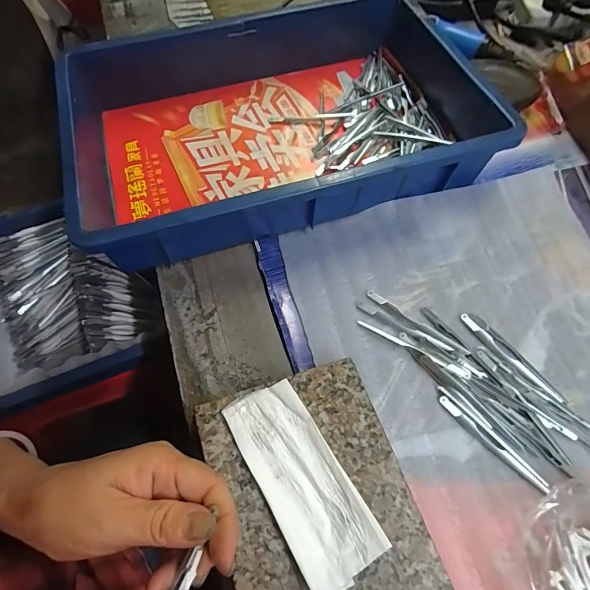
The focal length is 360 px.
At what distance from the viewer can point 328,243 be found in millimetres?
388

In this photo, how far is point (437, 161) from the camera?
13.77 inches

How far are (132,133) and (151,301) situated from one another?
214mm

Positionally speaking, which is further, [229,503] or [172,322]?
[172,322]

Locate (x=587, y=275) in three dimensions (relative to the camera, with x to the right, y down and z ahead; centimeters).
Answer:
(28.9, -1.8, 37.5)

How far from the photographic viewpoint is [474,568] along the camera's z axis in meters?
0.26

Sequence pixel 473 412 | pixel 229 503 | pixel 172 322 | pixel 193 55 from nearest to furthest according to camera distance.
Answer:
1. pixel 229 503
2. pixel 473 412
3. pixel 172 322
4. pixel 193 55

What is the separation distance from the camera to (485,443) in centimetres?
29.9

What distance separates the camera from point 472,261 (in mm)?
382

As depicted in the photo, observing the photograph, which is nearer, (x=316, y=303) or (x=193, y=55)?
(x=316, y=303)

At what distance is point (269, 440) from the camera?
0.872 feet

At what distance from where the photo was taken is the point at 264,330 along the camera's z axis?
33.9cm

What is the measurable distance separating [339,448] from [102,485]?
159 millimetres

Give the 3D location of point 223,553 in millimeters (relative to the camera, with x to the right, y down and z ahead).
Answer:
(-37, 135, 182)

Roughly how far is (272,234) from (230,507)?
0.859 ft

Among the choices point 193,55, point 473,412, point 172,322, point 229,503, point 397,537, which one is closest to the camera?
point 229,503

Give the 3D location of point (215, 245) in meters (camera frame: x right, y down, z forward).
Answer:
(-0.081, -0.049, 0.365)

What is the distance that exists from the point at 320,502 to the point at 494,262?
0.29 metres

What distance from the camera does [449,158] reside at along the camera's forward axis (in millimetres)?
351

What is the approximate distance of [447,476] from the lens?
0.29 meters

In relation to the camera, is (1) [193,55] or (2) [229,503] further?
(1) [193,55]

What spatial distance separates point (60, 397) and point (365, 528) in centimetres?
44.3

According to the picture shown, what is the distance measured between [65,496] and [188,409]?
0.13 m
